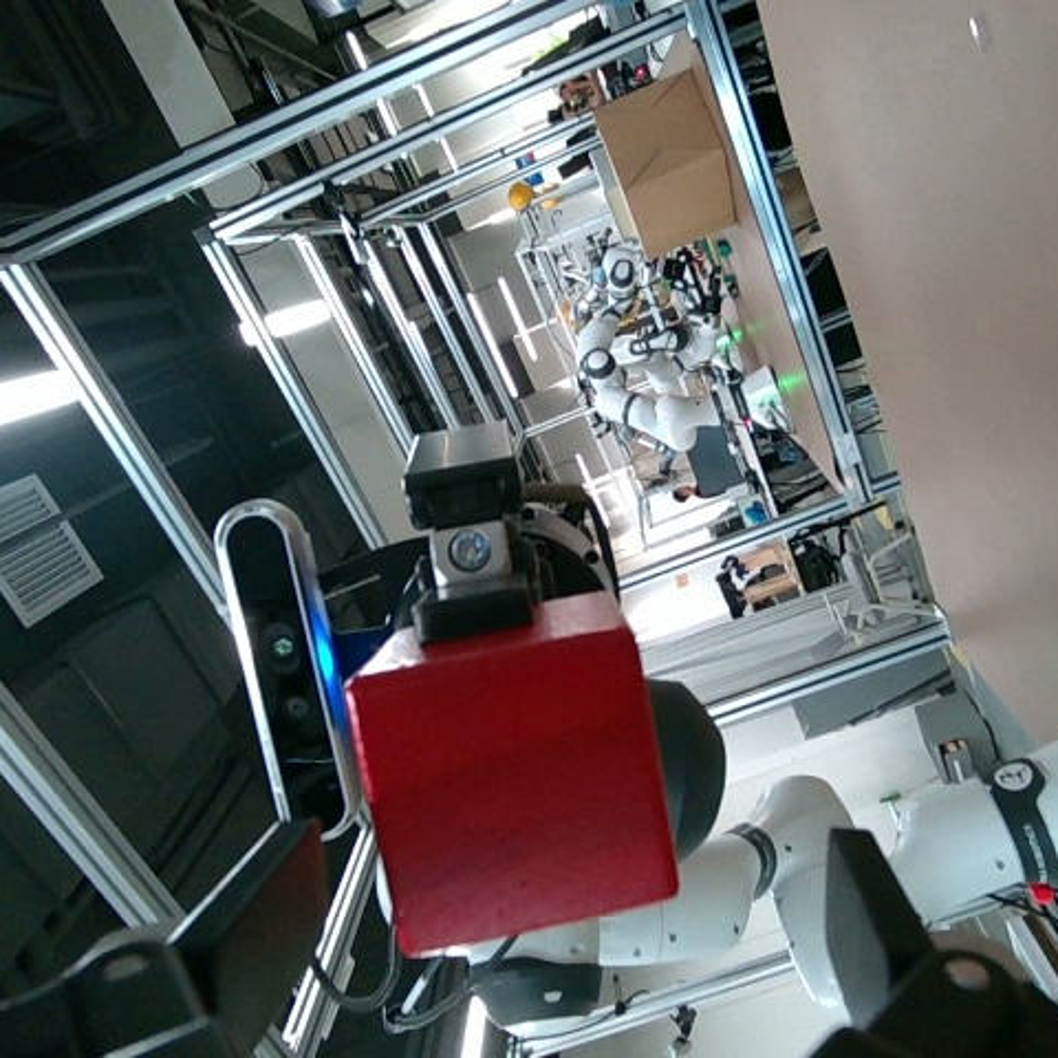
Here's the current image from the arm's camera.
The camera is separated from the red block located at x=508, y=743 by 15 cm.
